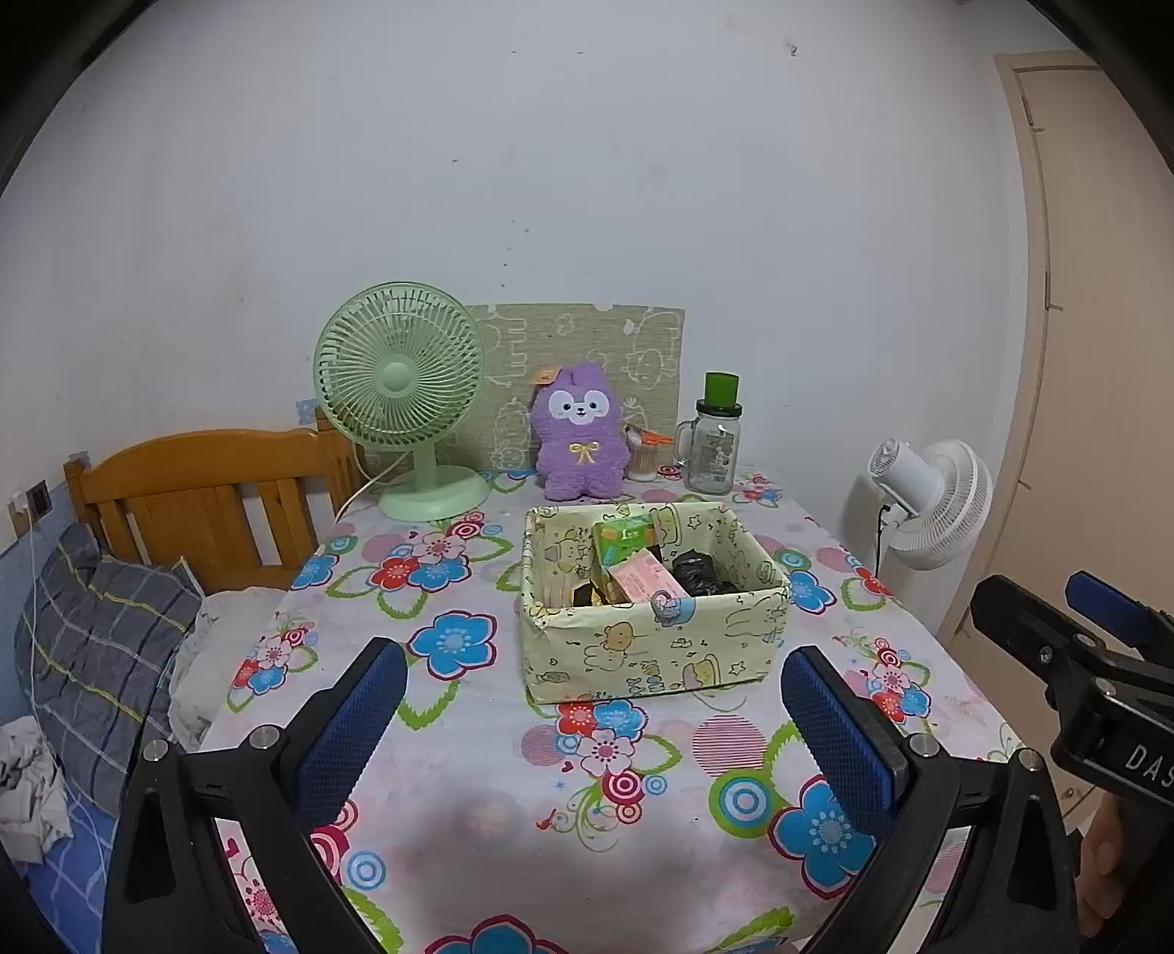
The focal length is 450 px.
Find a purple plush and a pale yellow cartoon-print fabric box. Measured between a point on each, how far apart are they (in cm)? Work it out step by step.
Purple plush: pixel (577, 412), depth: about 66.3 cm
Pale yellow cartoon-print fabric box: pixel (666, 643), depth: about 30.7 cm
Difference in the image plane: about 25.4 cm
Depth difference = 66.3 - 30.7 = 35.6 cm
Distance = sqrt(difference in the image plane^2 + depth difference^2) = sqrt(25.4^2 + 35.6^2) = 43.7 cm
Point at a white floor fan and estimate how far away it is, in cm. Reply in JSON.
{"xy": [939, 485], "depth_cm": 70.4}
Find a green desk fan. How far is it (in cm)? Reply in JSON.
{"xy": [397, 356], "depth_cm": 46.2}
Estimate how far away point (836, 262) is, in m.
0.683
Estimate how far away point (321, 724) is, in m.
0.069
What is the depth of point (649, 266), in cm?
66.5
